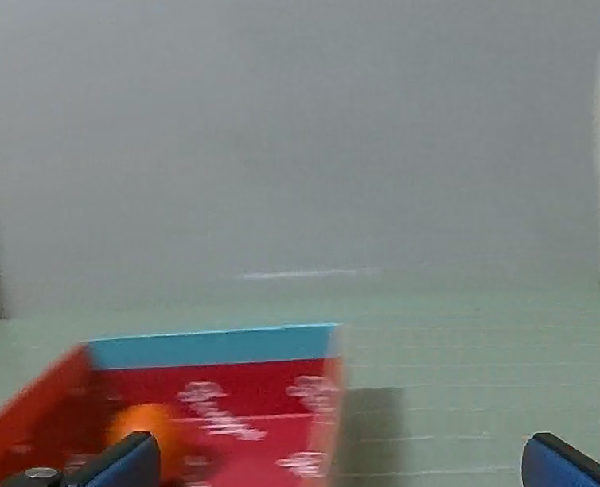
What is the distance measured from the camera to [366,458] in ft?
0.979

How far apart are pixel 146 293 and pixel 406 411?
1.387ft

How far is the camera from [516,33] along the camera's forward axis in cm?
53.6

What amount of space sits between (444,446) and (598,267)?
35.7 cm

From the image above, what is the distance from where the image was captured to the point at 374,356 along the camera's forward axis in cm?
43.1

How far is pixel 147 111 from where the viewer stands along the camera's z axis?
639 mm

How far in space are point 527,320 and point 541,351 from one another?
0.064 metres

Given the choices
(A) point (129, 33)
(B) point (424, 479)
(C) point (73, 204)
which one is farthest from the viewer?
(C) point (73, 204)

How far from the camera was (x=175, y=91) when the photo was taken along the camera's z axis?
62.8cm

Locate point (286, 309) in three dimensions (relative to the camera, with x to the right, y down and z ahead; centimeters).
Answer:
(-1.4, 6.5, 58.2)

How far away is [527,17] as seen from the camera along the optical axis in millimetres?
531

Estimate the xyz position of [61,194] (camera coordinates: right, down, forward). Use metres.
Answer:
(-0.290, -0.064, 0.685)

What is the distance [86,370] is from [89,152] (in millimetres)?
378

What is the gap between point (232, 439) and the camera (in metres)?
0.330

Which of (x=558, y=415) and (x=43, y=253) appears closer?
(x=558, y=415)

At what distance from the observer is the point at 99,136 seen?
2.160ft

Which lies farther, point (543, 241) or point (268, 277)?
point (268, 277)

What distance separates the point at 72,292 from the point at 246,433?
45.4 centimetres

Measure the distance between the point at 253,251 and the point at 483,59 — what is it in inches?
12.29

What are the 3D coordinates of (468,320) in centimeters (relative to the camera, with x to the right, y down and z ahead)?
(13.7, 6.2, 47.1)

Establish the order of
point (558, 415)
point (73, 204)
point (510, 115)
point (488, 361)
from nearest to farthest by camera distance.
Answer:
point (558, 415) < point (488, 361) < point (510, 115) < point (73, 204)

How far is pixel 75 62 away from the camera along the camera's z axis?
0.648 meters

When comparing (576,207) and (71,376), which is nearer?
(71,376)
